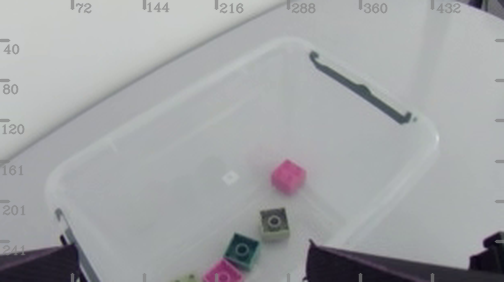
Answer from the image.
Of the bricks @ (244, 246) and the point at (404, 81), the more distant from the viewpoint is the point at (404, 81).
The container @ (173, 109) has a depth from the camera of 31.2 cm.
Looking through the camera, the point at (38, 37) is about 44.7 cm away.
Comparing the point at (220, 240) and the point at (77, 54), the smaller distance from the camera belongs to the point at (220, 240).
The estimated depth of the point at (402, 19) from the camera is 72.1 cm.
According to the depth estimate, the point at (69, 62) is 50.8 cm from the camera.
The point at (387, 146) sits 33.9 cm from the camera.
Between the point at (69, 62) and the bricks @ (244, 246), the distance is 38.2 cm.
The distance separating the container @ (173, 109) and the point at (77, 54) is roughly 29.9 cm.
